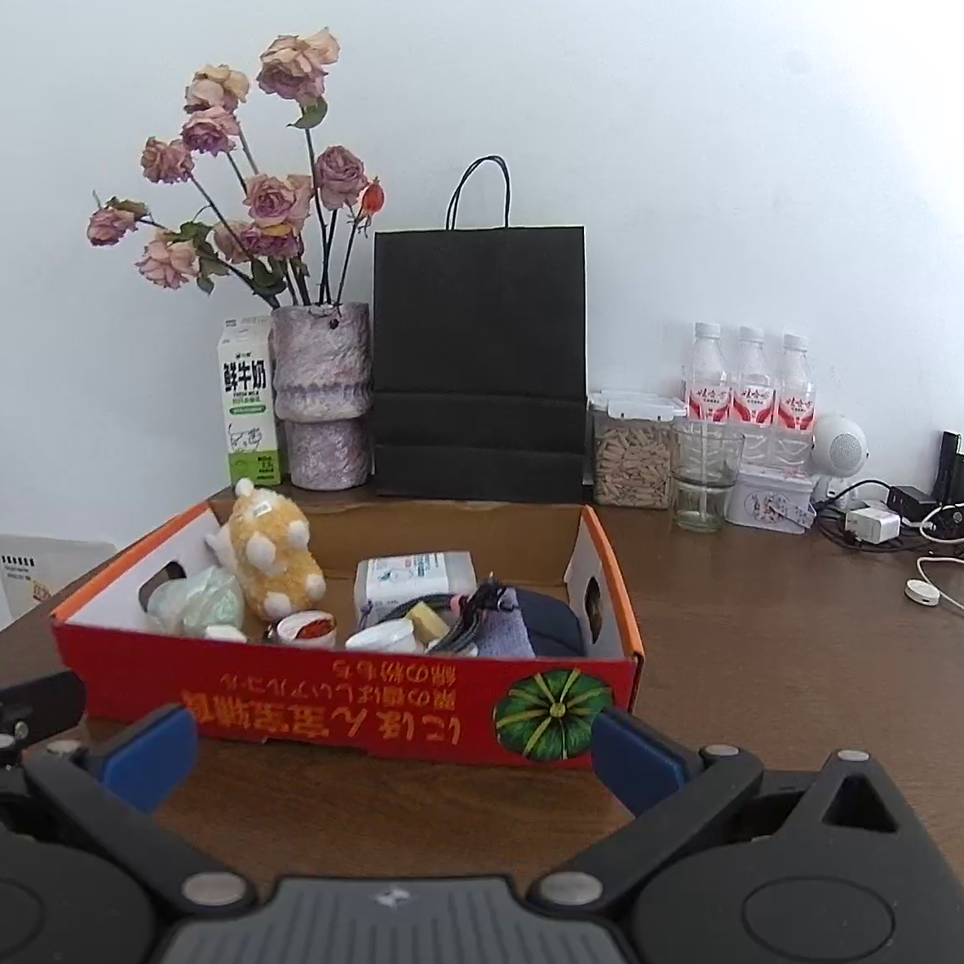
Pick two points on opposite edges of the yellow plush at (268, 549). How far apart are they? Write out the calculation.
True size: about 9.6 cm
Endpoints: (236, 497), (305, 609)
Size in pixels = sqrt((305 - 236)^2 + (609 - 497)^2) = 132 px
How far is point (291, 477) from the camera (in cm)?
81.7
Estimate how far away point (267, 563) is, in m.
0.41
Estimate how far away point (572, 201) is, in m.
0.65
